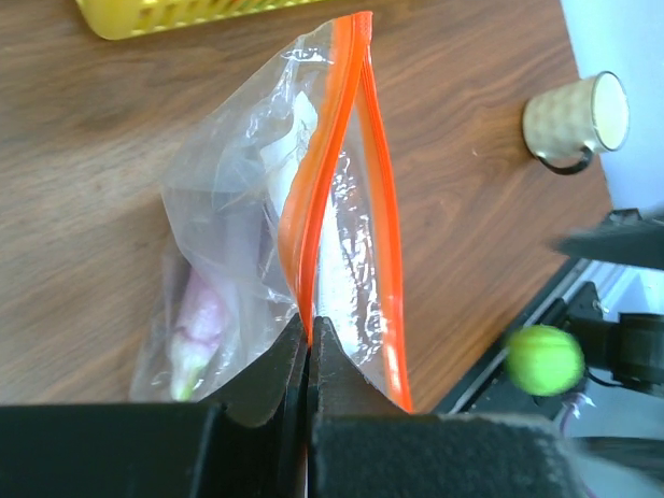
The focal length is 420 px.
- How much is the distance from point (450, 294) to point (571, 222) in cm? Format: JSON
- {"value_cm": 27.2}
- depth of point (605, 345)
Measure in cm. Format: JSON
- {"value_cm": 48.7}
- Estimate the distance from the camera to point (468, 280). Measure in cm. Format: JSON
- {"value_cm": 46.1}
- Who is nearer to the camera, point (450, 294) or point (156, 282)? Format: JSON
- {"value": "point (156, 282)"}
- At what distance from the camera does point (584, 99) appear in cm? Format: JSON
- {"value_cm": 45.1}
